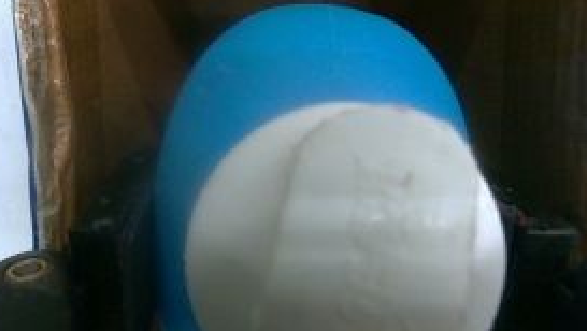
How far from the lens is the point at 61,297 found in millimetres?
59

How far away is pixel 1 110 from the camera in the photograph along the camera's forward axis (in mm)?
236

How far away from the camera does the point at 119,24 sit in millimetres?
112

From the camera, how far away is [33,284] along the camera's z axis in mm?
61

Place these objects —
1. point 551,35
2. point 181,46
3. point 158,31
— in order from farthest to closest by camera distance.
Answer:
point 181,46, point 158,31, point 551,35

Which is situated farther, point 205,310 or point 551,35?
point 551,35

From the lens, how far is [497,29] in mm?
111

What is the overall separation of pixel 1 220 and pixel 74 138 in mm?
202

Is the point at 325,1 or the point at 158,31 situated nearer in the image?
the point at 158,31

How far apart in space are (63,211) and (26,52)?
2.8 centimetres

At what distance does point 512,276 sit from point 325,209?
34 mm

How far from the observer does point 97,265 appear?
67 mm

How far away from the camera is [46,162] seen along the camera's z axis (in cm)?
7.8

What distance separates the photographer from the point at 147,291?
0.08 m

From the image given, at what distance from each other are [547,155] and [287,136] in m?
0.04

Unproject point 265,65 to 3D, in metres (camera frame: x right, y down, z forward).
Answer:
(-0.005, -0.016, 0.073)

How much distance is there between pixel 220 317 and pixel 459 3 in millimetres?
102

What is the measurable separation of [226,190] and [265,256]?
1.0 centimetres

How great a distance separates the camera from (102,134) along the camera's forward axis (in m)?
0.08

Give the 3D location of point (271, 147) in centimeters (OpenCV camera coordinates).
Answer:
(-0.3, -0.3, 6.4)

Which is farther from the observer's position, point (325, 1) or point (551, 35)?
point (325, 1)

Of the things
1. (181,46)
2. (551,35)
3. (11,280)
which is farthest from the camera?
(181,46)

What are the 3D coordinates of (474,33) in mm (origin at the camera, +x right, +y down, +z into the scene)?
(46, -34, 122)
